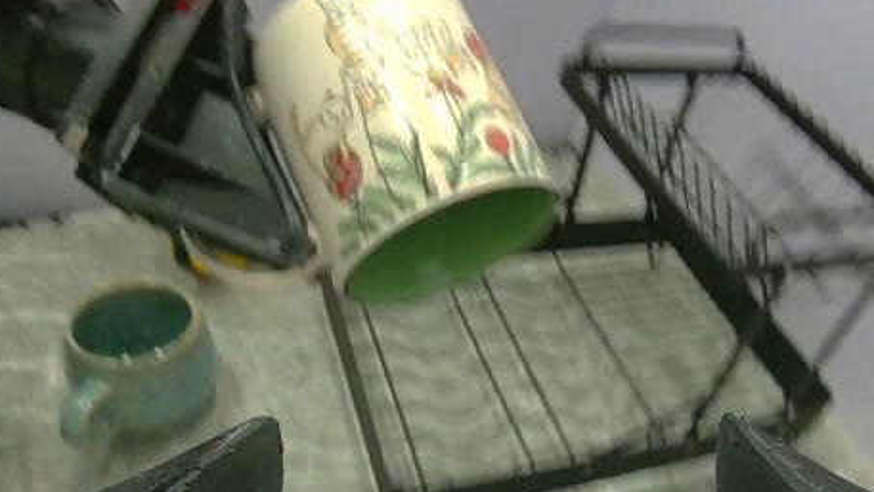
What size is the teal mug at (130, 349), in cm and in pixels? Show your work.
Actual size: about 11.9 cm
Edge pixels: (120, 284), (145, 435)
Size in the image = sqrt((145 - 120)^2 + (435 - 284)^2) = 153 px
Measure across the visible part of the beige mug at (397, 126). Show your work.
Actual size: about 9.3 cm
Edge pixels: (295, 175), (502, 77)
Size in the image = sqrt((502 - 295)^2 + (175 - 77)^2) = 229 px
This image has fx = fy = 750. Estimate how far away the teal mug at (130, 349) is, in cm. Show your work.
Depth = focal length * actual size / size in the image = 750 * 11.9 / 153 = 58.3 cm
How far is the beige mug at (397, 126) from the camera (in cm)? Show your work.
Depth = focal length * actual size / size in the image = 750 * 9.3 / 229 = 30.5 cm
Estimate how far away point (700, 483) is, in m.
0.663
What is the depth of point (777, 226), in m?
0.762
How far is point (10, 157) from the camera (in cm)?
72.3
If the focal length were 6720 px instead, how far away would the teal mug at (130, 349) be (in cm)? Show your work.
Depth = focal length * actual size / size in the image = 6720 * 11.9 / 153 = 522.7 cm
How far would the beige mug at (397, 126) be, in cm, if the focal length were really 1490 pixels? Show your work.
Depth = focal length * actual size / size in the image = 1490 * 9.3 / 229 = 60.5 cm
